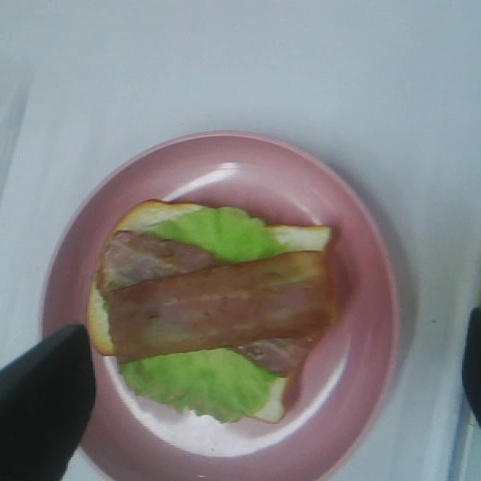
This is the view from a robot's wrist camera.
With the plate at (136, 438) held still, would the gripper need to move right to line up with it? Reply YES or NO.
NO

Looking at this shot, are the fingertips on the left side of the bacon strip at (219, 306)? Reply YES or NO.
NO

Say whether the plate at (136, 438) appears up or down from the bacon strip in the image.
down

